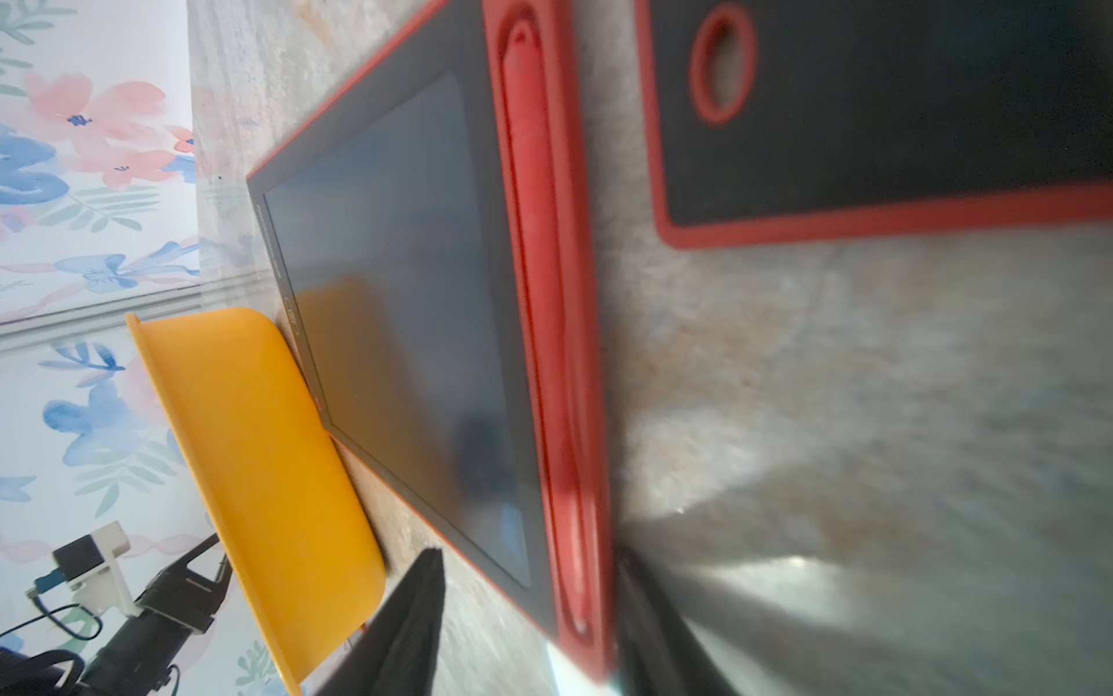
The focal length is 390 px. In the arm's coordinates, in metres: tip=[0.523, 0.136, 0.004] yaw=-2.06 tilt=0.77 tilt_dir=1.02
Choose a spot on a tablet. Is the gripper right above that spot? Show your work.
Tablet: pixel (392, 201)
Spot straight below the gripper: (555, 552)
Error right in the image ≈ -0.062 m
Error up in the image ≈ 0.074 m
Image right, in the arm's axes = (cos(yaw), sin(yaw)) = (cos(-2.06), sin(-2.06)) = (-0.470, -0.883)
Image up, in the arm's axes = (-sin(yaw), cos(yaw)) = (0.883, -0.470)
Move = error right × image right + error up × image up = -0.062 × (-0.470, -0.883) + 0.074 × (0.883, -0.470) = (0.094, 0.020) m
Target = tip + move = (0.523, 0.136) + (0.094, 0.020) = (0.617, 0.156) m
Length of the move = √(0.094² + 0.020²) = 0.096 m
Lined up (within 0.02 m)? 0.096 ≥ 0.02, so no
